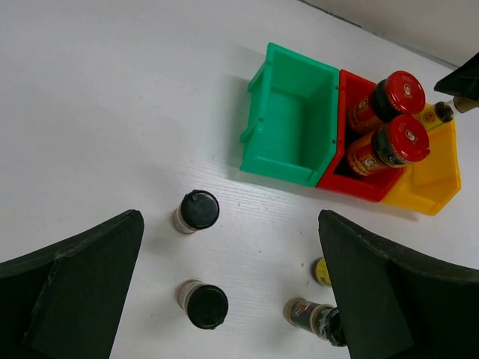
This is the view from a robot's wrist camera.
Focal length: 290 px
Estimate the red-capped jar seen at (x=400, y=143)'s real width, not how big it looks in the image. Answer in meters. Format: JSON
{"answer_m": 0.057}

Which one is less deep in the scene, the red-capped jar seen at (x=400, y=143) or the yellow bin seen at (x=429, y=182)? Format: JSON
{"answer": "red-capped jar"}

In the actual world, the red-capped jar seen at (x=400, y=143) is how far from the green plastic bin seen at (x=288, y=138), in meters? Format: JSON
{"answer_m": 0.166}

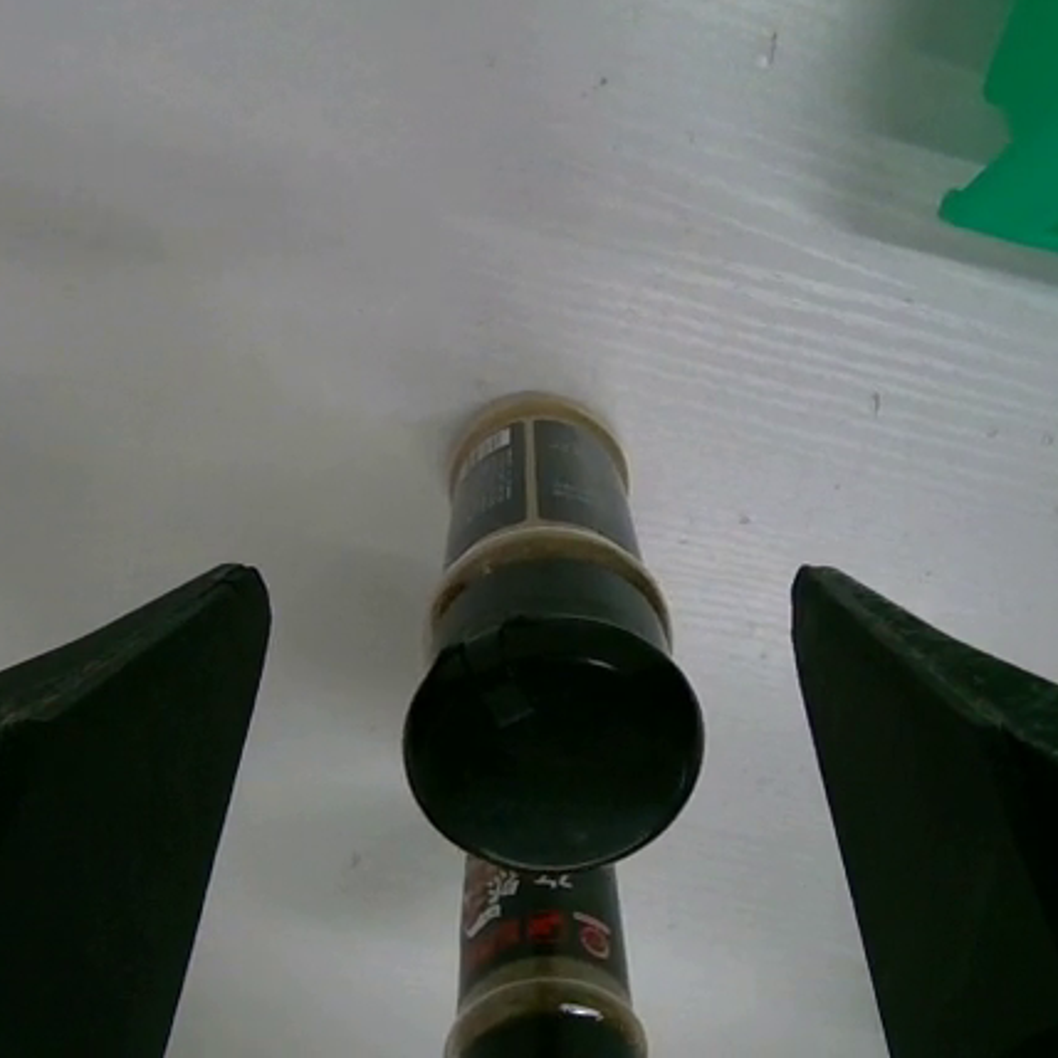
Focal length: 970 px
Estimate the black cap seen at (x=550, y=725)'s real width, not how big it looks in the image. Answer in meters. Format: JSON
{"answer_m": 0.039}

